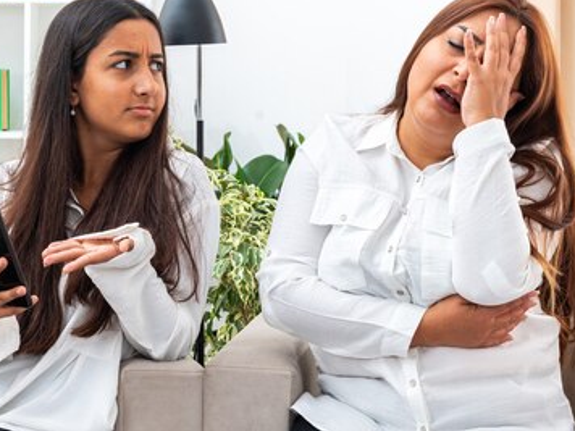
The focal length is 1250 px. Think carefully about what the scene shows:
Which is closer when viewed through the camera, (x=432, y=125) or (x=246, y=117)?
(x=432, y=125)

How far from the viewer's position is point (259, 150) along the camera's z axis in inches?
160

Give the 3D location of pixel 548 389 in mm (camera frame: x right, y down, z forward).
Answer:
(393, 263, 1881)

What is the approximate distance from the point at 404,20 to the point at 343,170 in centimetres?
206

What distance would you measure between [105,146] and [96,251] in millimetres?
340

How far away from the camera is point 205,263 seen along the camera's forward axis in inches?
82.0

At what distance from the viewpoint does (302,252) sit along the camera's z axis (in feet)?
6.63

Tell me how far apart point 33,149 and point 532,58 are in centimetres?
84

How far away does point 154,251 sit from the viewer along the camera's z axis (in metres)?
1.94

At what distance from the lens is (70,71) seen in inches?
82.0

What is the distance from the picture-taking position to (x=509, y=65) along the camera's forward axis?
1919 mm

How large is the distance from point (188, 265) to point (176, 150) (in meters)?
0.26

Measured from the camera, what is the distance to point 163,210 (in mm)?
2049

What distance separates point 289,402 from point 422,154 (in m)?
0.45

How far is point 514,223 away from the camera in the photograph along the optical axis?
1.81 meters

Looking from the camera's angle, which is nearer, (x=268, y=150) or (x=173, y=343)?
(x=173, y=343)

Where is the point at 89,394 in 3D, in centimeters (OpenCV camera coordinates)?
(-31, 28, 195)

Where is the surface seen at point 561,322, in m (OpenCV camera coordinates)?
(0.44, 0.17, 2.00)

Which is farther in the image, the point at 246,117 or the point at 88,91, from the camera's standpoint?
the point at 246,117

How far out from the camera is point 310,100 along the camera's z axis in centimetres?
405

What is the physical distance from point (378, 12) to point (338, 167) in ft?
6.74
